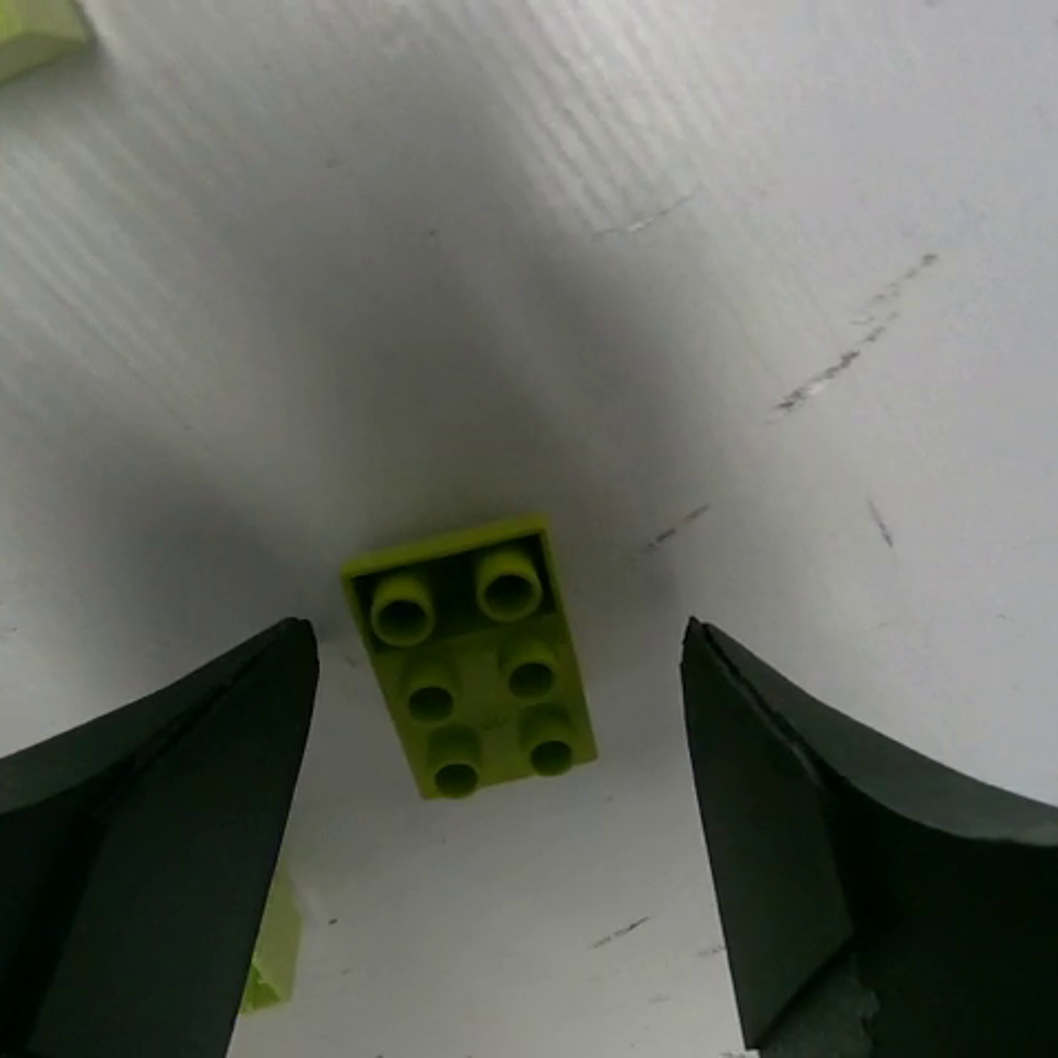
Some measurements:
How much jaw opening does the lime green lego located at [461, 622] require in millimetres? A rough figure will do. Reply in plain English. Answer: I'd say 30mm.
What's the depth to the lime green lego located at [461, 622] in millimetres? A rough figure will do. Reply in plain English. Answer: 133mm.
